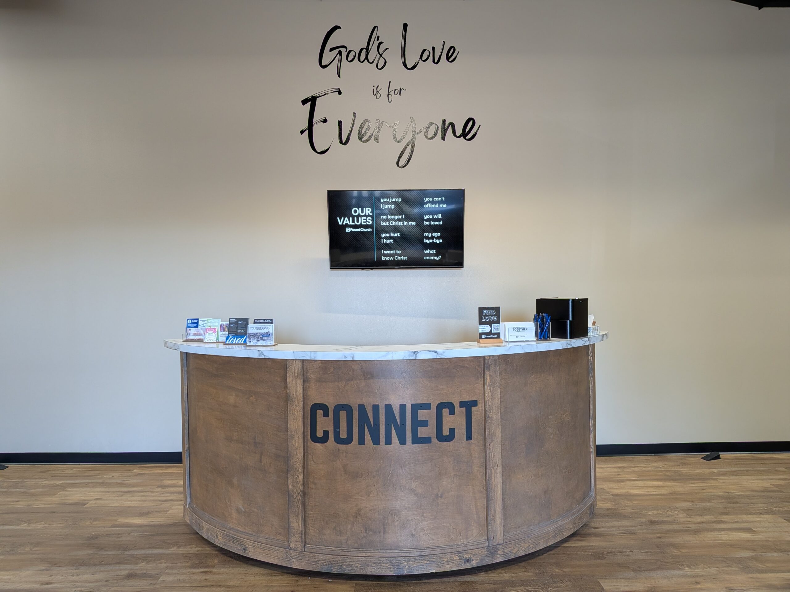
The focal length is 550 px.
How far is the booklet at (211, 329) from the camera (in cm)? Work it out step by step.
Endpoints: (212, 318), (211, 342)
True size ≈ 14.4 cm
Size in pixels = √((212 − 211)² + (342 − 318)²) = 24 px
Depth = focal length × true size / size in pixels = 550 × 14.4 / 24 = 330.0 cm
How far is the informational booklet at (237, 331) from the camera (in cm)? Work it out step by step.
Endpoints: (237, 317), (237, 344)
True size ≈ 15.1 cm
Size in pixels = 344 − 317 = 27 px
Depth = focal length × true size / size in pixels = 550 × 15.1 / 27 = 307.6 cm
